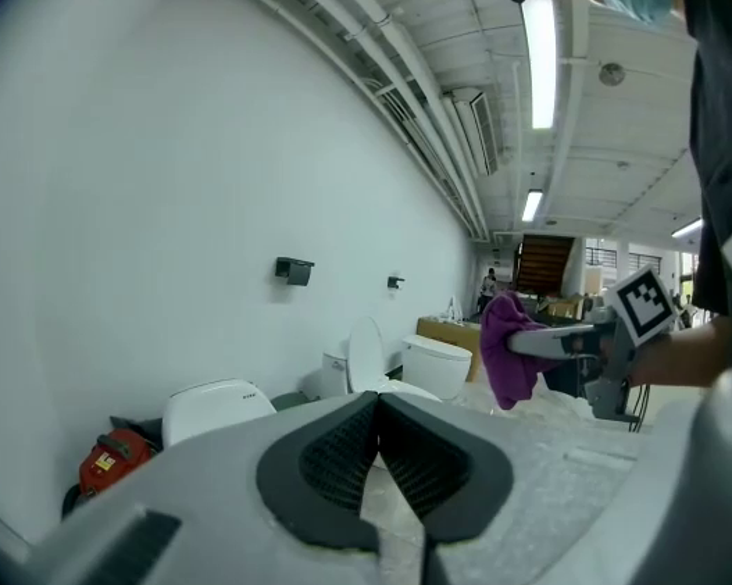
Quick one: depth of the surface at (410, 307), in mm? It's about 2422 mm away.
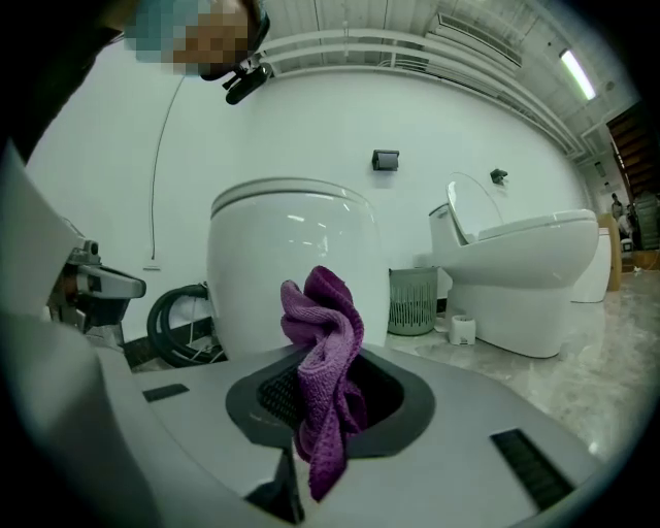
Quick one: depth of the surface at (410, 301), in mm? It's about 624 mm away.
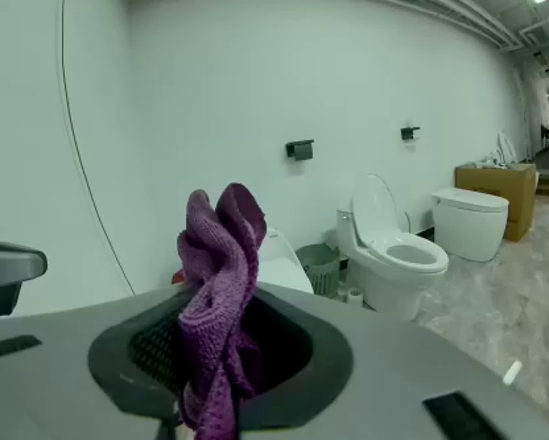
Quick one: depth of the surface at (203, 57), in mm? It's about 1069 mm away.
